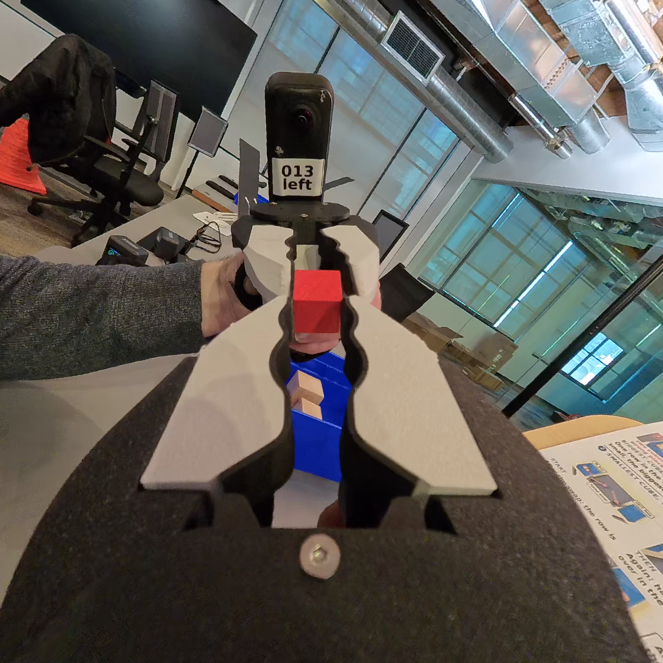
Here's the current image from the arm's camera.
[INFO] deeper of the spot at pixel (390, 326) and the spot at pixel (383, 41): spot at pixel (383, 41)
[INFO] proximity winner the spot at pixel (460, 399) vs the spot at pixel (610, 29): spot at pixel (460, 399)
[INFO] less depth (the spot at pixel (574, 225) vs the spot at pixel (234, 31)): spot at pixel (234, 31)
